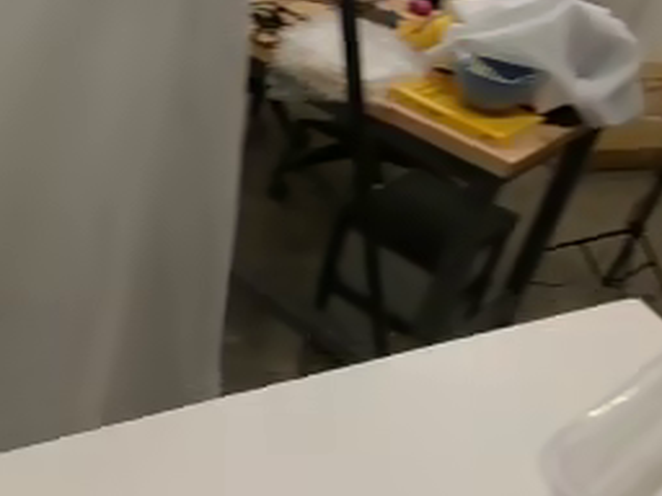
Does the point at (632, 73) sit beyond the 0.9 m mark from the camera? Write 1 for yes and 0 for no.
1

Measure the straight-line distance from the point at (565, 192) to the point at (632, 73).
0.37 m

How far would I have to move to get from the point at (619, 42) to the point at (583, 71) in a straight line?
0.07 m

How much distance lies between the point at (492, 99) and the point at (634, 78), point to point?
0.31 m

I'd like the distance from the camera to the point at (492, 99).
1.34 m

How far from the camera would you say the point at (583, 71) is?
1.43 m

Compared to the point at (621, 60), how much farther from the lens is the point at (565, 192)?
0.33 m

For this image, determine the depth of the point at (634, 78).
1.46 m

